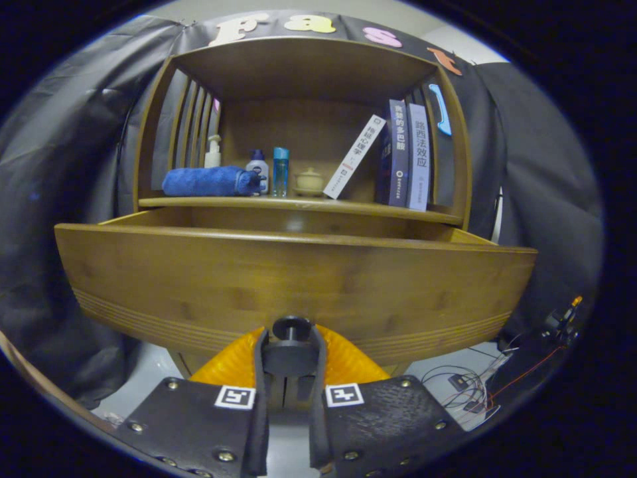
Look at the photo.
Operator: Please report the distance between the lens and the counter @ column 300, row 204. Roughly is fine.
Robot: The counter @ column 300, row 204 sits about 0.28 m away.
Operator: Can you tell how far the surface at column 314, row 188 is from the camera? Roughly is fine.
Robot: It's 0.51 m away.
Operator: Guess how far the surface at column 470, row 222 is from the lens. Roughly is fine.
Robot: The surface at column 470, row 222 sits about 0.74 m away.
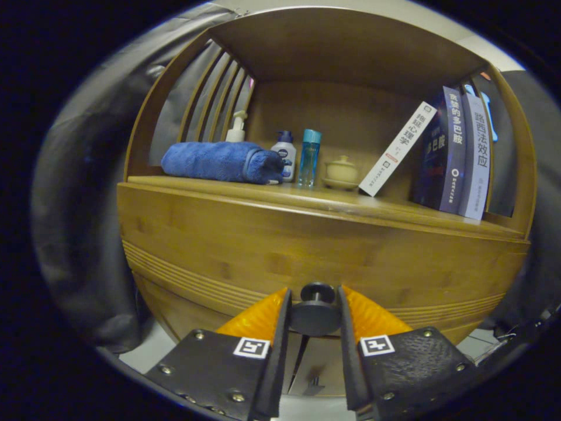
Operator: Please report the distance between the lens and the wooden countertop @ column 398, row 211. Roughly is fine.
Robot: The wooden countertop @ column 398, row 211 sits about 0.13 m away.
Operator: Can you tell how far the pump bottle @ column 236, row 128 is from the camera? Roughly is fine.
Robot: It's 0.41 m away.
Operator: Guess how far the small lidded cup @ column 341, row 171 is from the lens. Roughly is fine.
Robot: The small lidded cup @ column 341, row 171 sits about 0.36 m away.
